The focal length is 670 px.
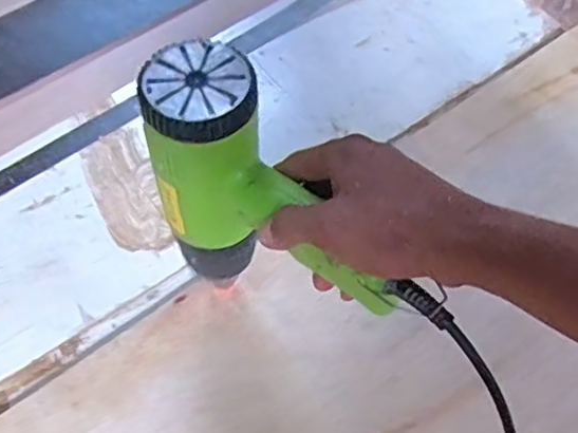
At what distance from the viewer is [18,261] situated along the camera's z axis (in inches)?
25.29

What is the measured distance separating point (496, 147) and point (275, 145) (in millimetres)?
234

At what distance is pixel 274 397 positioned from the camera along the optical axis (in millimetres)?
575

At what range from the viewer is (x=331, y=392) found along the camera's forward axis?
22.65 inches

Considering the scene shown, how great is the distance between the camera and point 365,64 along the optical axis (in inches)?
30.22

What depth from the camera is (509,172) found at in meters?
0.702

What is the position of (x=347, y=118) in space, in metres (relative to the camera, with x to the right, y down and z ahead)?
(0.064, -0.107, 0.736)

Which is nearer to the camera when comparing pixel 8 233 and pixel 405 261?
pixel 405 261

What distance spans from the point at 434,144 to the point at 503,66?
159 millimetres

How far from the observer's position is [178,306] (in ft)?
2.010

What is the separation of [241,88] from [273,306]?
26.7 centimetres

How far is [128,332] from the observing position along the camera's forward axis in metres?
0.601

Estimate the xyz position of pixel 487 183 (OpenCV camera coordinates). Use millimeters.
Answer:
(207, -35, 700)

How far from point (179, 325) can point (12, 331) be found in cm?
15.5

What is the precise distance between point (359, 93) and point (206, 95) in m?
0.389

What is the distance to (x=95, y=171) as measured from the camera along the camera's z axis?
27.07 inches

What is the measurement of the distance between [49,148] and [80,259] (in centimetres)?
13.7

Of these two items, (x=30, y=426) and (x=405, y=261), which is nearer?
(x=405, y=261)

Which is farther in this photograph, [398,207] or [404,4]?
[404,4]

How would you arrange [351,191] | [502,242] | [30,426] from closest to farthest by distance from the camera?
[502,242], [351,191], [30,426]

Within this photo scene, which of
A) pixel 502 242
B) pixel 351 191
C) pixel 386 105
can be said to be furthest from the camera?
pixel 386 105

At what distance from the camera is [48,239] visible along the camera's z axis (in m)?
0.655

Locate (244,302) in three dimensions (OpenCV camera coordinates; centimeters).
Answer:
(-4.0, 7.8, 60.9)
